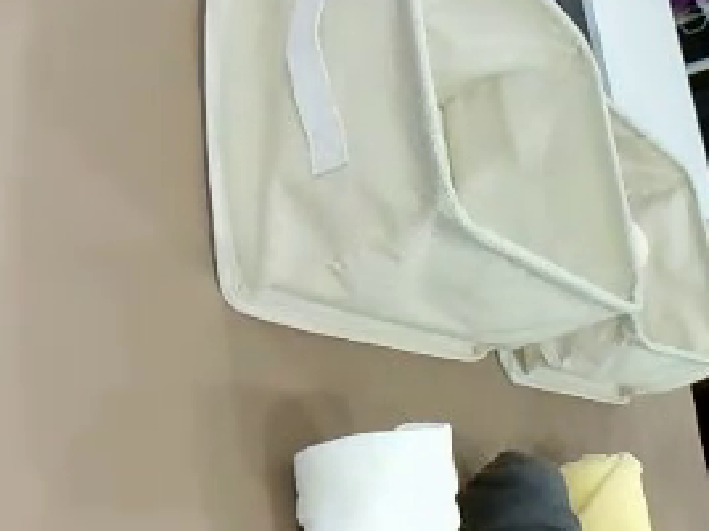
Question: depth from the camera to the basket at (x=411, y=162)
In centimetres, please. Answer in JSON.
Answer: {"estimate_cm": 43.7}

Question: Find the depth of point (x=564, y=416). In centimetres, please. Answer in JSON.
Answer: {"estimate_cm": 81.3}

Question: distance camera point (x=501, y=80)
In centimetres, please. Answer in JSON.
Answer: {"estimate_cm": 72.1}

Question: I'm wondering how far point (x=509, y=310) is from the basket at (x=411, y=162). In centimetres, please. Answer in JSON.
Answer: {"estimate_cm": 16.1}

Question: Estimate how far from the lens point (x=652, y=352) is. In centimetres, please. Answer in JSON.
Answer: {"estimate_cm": 71.1}

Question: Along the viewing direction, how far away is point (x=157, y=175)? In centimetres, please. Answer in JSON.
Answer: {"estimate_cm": 47.4}

